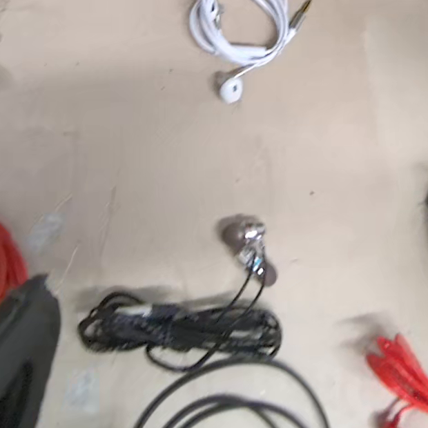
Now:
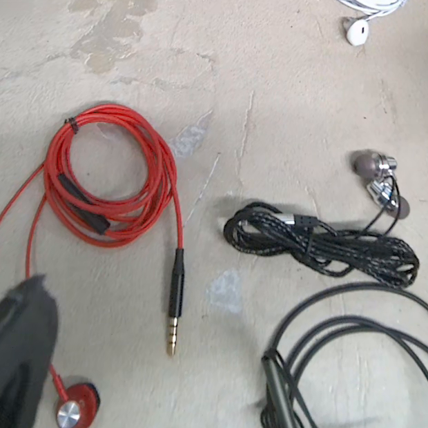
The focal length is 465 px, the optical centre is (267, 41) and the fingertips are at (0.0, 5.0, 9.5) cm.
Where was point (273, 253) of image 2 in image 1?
[131, 348]
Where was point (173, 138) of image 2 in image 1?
[27, 231]
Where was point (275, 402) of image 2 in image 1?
out of view
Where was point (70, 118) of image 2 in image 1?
out of view
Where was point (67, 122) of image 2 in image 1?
out of view
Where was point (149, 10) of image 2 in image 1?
[2, 88]
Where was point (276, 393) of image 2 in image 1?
out of view
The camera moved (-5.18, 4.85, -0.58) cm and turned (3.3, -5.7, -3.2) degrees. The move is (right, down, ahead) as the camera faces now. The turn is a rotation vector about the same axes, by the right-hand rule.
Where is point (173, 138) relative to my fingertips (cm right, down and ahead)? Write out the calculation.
Same point in image 1: (27, 231)
Lens distortion: small
With the camera's turn undone = (27, 231) rotated by (-3.3, 5.7, 3.2) degrees = (67, 241)
Parallax in x = 67 − 173 = -106 px
Pixels from centre = 67 − 267 = -200 px
Depth = (focal length × move right − pixels from centre × move ahead) / parallax = (465 × (-5.18) − (-200) × (-0.58)) / (-106) = (-2408.7 − 116) / (-106) = -2524.7 / (-106) = 23.8 cm
Right of the camera ≈ -4.8 cm
Down from the camera ≈ 4.7 cm
Offset = (right, down, depth) − fingertips = (-4.8, 4.7, 23.8) − (0.0, 5.0, 9.5) = (-4.8, -0.3, 14.3) cm
Between the fingers? no
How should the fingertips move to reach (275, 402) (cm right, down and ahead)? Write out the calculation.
Same point in image 1: out of view, so can't triangulate
Estimated depth ≈ 18.6 cm
Right of the camera ≈ 0.4 cm
Down from the camera ≈ 13.6 cm
Offset = (right, down, depth) − fingertips = (0.4, 13.6, 18.6) − (0.0, 5.0, 9.5) = (0.4, 8.6, 9.1) cm
Between the fingers? no
